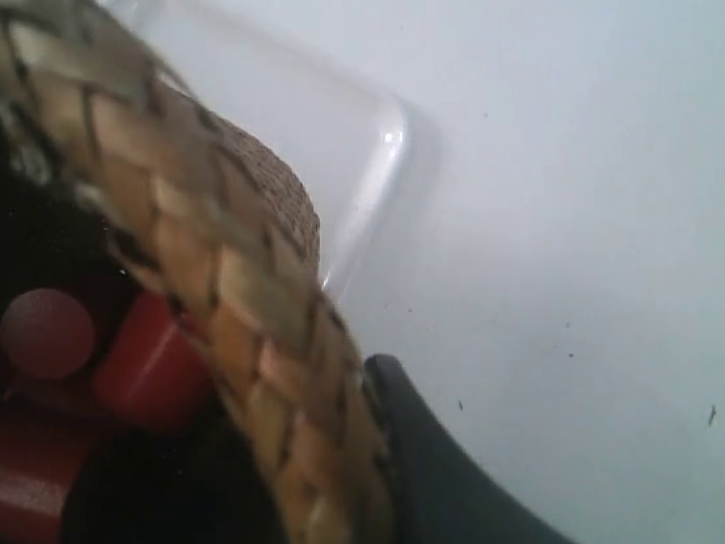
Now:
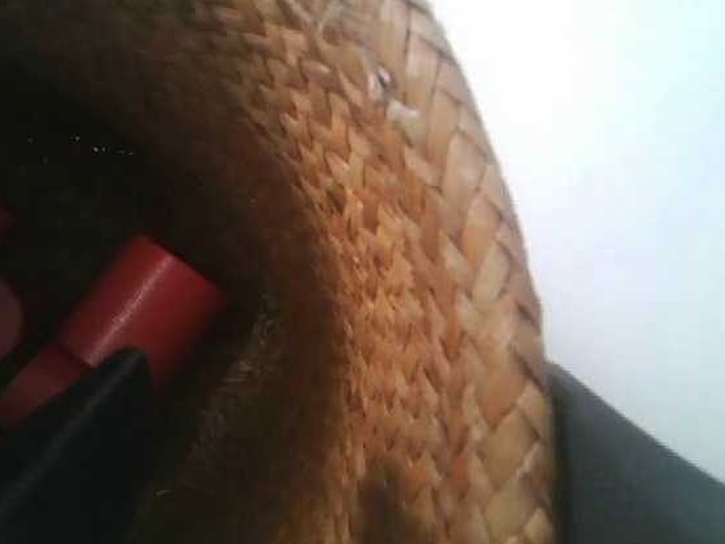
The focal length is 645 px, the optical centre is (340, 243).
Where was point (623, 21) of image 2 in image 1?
out of view
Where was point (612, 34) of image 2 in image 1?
out of view
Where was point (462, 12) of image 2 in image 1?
out of view
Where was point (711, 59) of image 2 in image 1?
out of view
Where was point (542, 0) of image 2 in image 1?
out of view
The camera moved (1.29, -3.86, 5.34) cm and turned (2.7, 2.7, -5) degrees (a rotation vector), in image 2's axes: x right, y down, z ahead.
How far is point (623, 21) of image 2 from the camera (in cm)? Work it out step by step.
Same point in image 1: out of view, so can't triangulate
Depth by eye ≈ 40.5 cm
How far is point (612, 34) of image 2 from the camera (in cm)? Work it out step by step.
Same point in image 1: out of view, so can't triangulate
Depth by eye ≈ 40.2 cm
